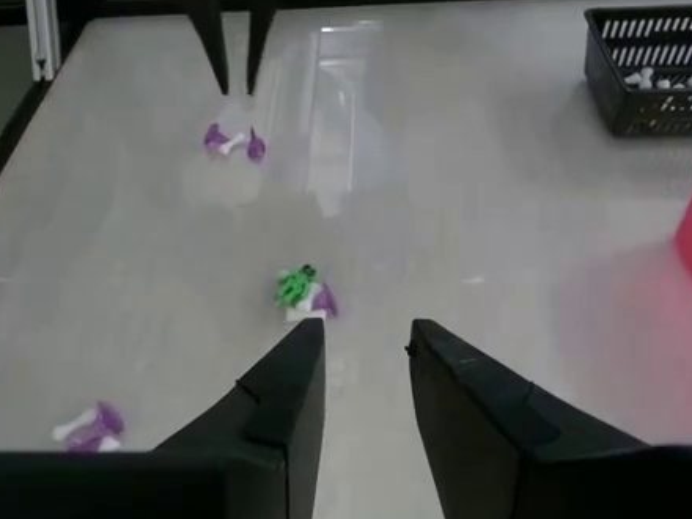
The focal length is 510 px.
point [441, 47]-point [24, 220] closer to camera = point [24, 220]
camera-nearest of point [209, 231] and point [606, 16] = point [209, 231]
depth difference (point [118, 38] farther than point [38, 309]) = 8.0 inches
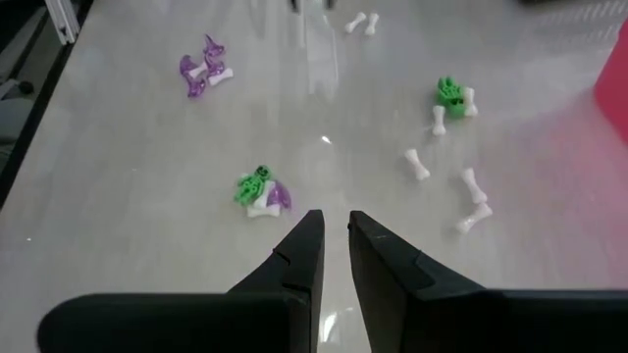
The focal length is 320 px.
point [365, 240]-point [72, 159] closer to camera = point [365, 240]
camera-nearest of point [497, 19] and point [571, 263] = point [571, 263]
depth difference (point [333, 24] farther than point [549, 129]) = 3.9 inches
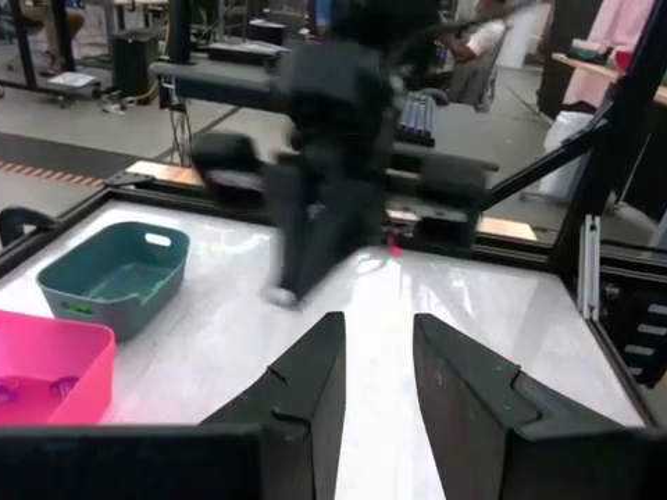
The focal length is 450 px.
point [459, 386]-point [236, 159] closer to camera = point [459, 386]
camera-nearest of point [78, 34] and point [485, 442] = point [485, 442]
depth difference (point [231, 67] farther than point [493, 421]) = 39.0 inches
